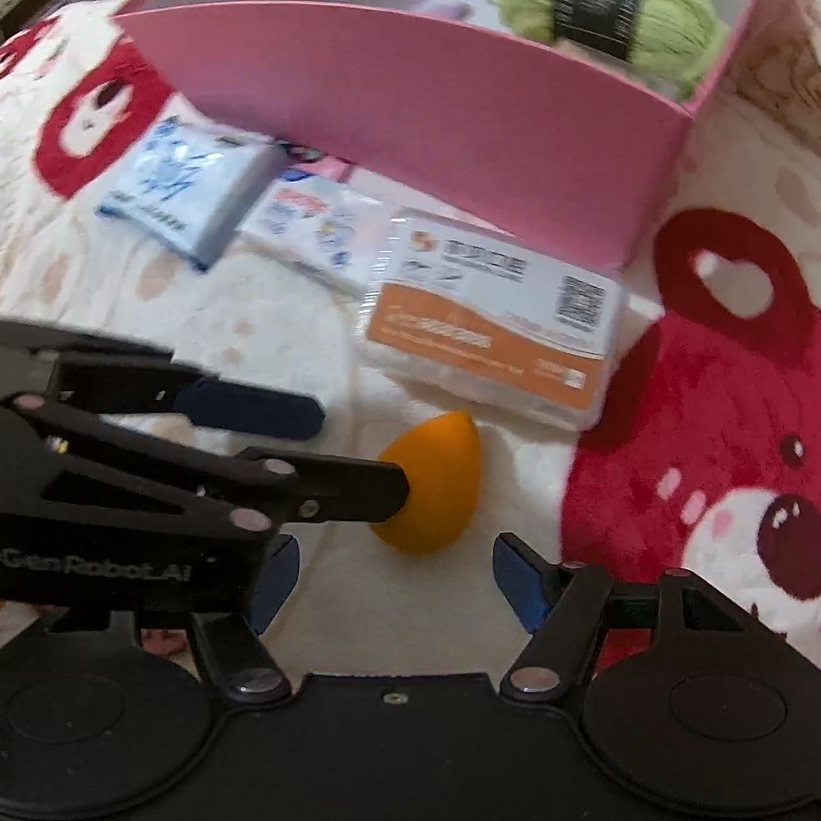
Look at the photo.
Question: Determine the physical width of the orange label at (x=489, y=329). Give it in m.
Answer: 0.019 m.

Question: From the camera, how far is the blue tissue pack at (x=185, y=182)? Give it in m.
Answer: 0.220 m.

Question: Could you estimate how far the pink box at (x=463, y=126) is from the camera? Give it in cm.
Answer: 13.5 cm.

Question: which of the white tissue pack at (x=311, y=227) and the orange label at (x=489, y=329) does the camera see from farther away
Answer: The white tissue pack.

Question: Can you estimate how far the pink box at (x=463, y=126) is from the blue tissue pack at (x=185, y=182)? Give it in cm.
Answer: 17.1 cm.

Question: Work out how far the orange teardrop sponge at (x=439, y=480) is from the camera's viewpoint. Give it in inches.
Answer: 6.0 in.

